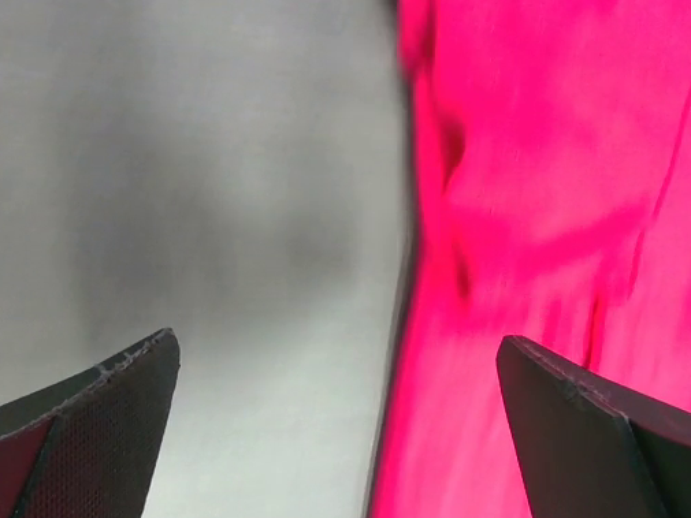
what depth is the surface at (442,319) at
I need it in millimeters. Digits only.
197

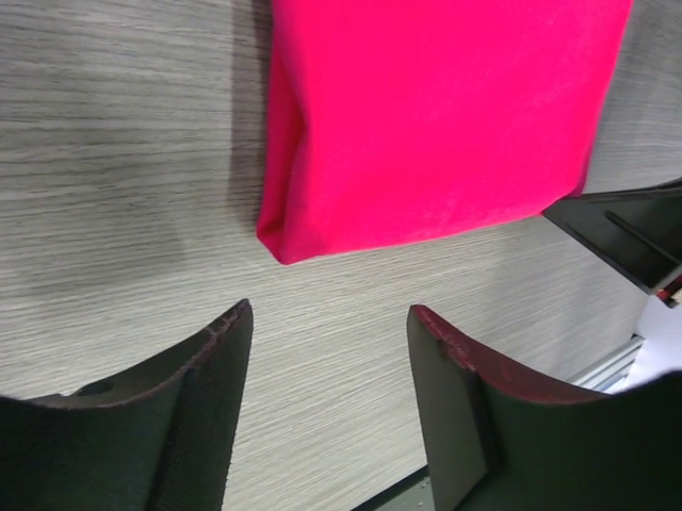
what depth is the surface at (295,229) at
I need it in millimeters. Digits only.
163

